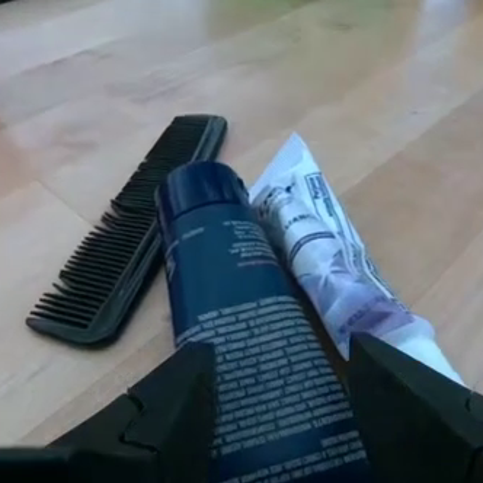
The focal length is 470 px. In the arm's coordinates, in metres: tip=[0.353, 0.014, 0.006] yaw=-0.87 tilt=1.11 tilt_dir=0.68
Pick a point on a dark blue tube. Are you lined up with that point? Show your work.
Dark blue tube: at (239, 291)
Going straight down, the gripper lands at: (278, 351)
Gap right in the image ≈ -0.009 m
Gap up in the image ≈ 0.014 m
Image right, in the arm's axes = (cos(yaw), sin(yaw)) = (cos(-0.87), sin(-0.87)) = (0.645, -0.764)
Image up, in the arm's axes = (-sin(yaw), cos(yaw)) = (0.764, 0.645)
Move = gap right × image right + gap up × image up = -0.009 × (0.645, -0.764) + 0.014 × (0.764, 0.645) = (0.005, 0.016) m
Goal = tip + move = (0.353, 0.014) + (0.005, 0.016) = (0.358, 0.030) m
Length of the move = √(0.005² + 0.016²) = 0.017 m
Lined up (within 0.02 m)? 0.017 < 0.02, so yes
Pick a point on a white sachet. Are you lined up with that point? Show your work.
White sachet: at (326, 255)
Going straight down, the gripper lands at: (278, 351)
Gap right in the image ≈ 0.013 m
Gap up in the image ≈ 0.025 m
Image right, in the arm's axes = (cos(yaw), sin(yaw)) = (cos(-0.87), sin(-0.87)) = (0.645, -0.764)
Image up, in the arm's axes = (-sin(yaw), cos(yaw)) = (0.764, 0.645)
Move = gap right × image right + gap up × image up = 0.013 × (0.645, -0.764) + 0.025 × (0.764, 0.645) = (0.027, 0.006) m
Goal = tip + move = (0.353, 0.014) + (0.027, 0.006) = (0.380, 0.020) m
Length of the move = √(0.027² + 0.006²) = 0.028 m
Lined up (within 0.02 m)? 0.028 ≥ 0.02, so no
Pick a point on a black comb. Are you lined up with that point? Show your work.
Black comb: at (130, 232)
Going straight down, the gripper lands at: (278, 351)
Gap right in the image ≈ -0.045 m
Gap up in the image ≈ 0.058 m
Image right, in the arm's axes = (cos(yaw), sin(yaw)) = (cos(-0.87), sin(-0.87)) = (0.645, -0.764)
Image up, in the arm's axes = (-sin(yaw), cos(yaw)) = (0.764, 0.645)
Move = gap right × image right + gap up × image up = -0.045 × (0.645, -0.764) + 0.058 × (0.764, 0.645) = (0.015, 0.072) m
Goal = tip + move = (0.353, 0.014) + (0.015, 0.072) = (0.368, 0.086) m
Length of the move = √(0.015² + 0.072²) = 0.074 m
Lined up (within 0.02 m)? 0.074 ≥ 0.02, so no
